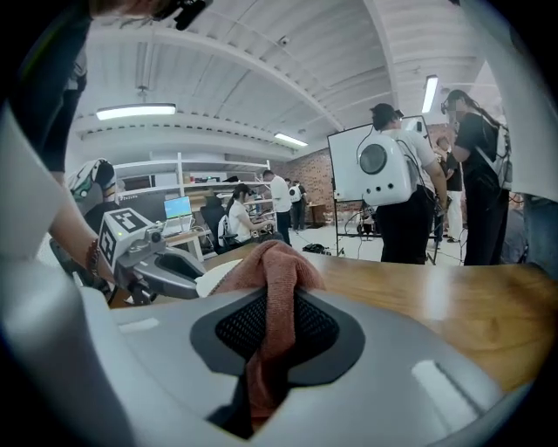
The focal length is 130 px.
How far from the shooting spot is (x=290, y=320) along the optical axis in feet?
0.28

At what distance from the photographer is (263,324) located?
0.09 meters

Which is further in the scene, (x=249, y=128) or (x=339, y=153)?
(x=249, y=128)

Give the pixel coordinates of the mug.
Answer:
[216, 275]

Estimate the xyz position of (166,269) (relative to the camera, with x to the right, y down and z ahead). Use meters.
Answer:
(-0.165, 0.070, 0.149)

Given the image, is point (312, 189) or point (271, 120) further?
point (312, 189)

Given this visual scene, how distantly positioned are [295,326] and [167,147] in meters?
3.44

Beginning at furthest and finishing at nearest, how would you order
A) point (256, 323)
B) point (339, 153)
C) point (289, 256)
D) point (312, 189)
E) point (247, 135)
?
point (312, 189) > point (247, 135) > point (339, 153) > point (289, 256) > point (256, 323)

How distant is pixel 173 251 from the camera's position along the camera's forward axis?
189 millimetres

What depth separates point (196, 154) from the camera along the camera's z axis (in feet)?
8.79

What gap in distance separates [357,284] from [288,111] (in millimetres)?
3156

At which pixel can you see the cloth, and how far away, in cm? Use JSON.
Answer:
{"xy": [268, 310], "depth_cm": 8.8}

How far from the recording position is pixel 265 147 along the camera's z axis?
3.44 m

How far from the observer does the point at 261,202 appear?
2.69m

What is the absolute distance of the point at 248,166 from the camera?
2.75 m

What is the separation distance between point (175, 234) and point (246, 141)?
2866mm

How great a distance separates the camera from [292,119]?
8.356 ft

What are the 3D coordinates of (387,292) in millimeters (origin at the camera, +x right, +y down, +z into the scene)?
(189, 125, 179)

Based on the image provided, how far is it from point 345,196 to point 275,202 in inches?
42.98
